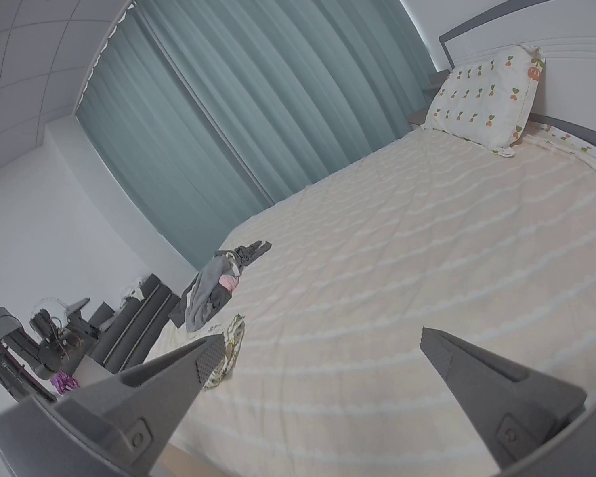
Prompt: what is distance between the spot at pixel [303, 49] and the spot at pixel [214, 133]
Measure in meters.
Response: 0.98m

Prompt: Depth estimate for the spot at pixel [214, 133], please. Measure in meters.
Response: 1.62m

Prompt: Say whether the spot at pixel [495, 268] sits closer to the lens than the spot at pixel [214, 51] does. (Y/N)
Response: Y

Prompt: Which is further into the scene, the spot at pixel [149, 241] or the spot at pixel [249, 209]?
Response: the spot at pixel [149, 241]

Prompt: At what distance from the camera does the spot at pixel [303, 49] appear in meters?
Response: 1.14m

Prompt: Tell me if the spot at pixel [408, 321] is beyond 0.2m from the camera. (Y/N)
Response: Y

